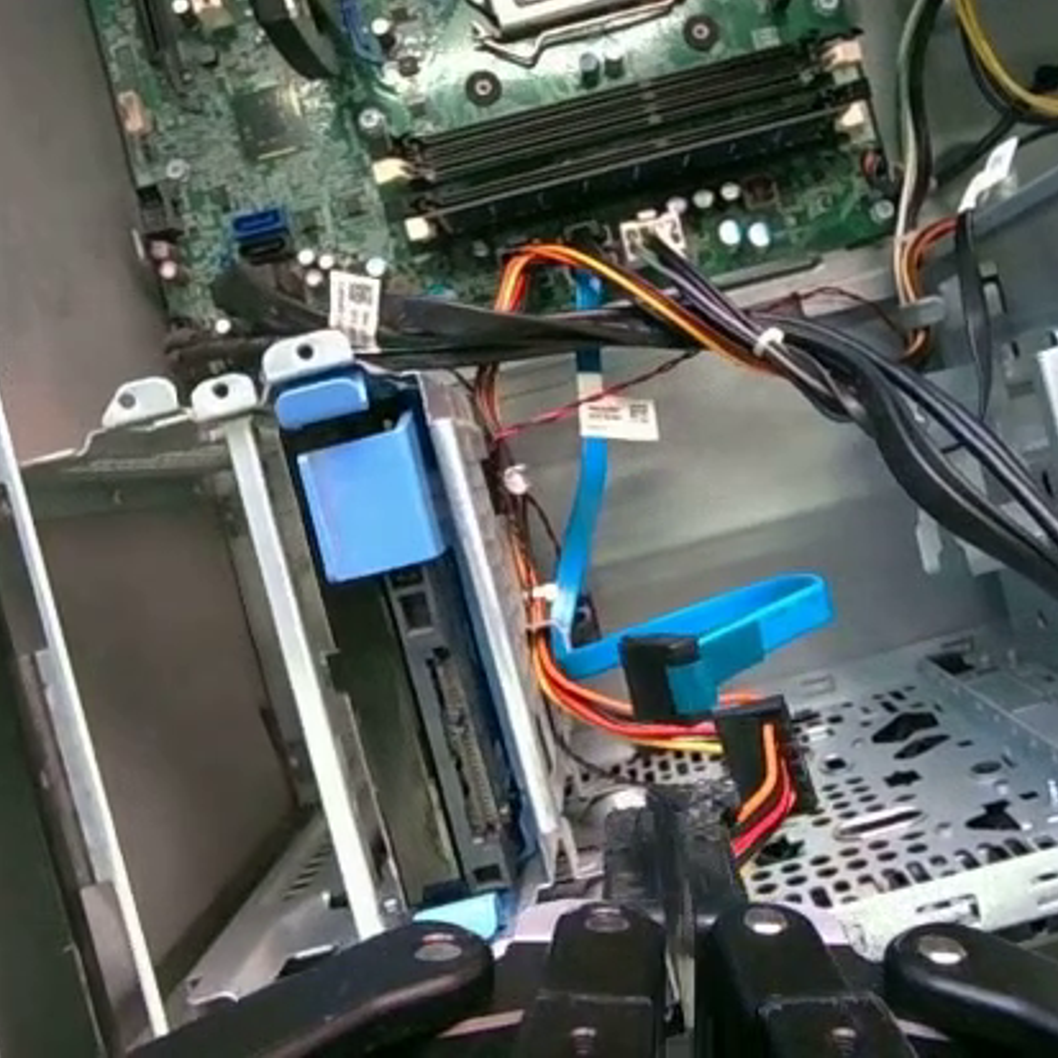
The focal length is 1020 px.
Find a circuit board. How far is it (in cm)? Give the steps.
Location: (234, 137)
Edges: (112, 78), (850, 16)
Size in pixels = √((850 − 112)² + (78 − 16)²) = 741 px
True size ≈ 24.5 cm
Distance = focal length × true size ÷ size in pixels = 1020 × 24.5 ÷ 741 = 33.7 cm
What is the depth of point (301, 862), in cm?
26.9
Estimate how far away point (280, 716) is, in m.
0.35
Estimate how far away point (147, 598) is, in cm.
27.7
